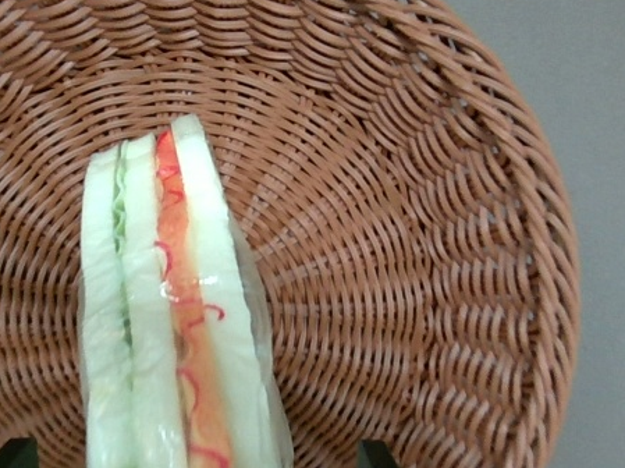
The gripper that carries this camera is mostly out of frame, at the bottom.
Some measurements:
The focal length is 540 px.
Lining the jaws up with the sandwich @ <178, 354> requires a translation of 0 centimetres left and 4 centimetres up.
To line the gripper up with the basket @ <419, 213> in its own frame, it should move 9 centimetres right and 7 centimetres up.
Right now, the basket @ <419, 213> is 14 centimetres from the gripper tips.
